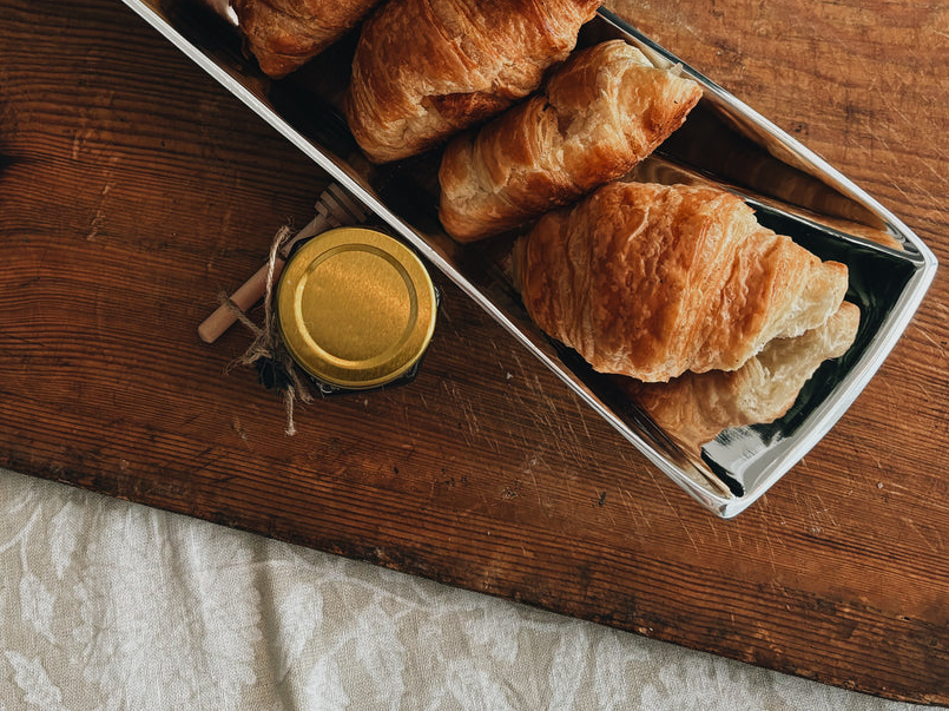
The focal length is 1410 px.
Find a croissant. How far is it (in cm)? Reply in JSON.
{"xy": [669, 281], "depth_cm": 40.4}
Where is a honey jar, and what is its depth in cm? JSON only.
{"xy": [355, 309], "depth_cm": 45.8}
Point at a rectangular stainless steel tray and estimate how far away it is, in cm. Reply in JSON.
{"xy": [408, 192], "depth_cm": 46.2}
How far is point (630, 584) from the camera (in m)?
0.482
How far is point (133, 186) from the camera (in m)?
0.504
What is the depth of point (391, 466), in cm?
49.0
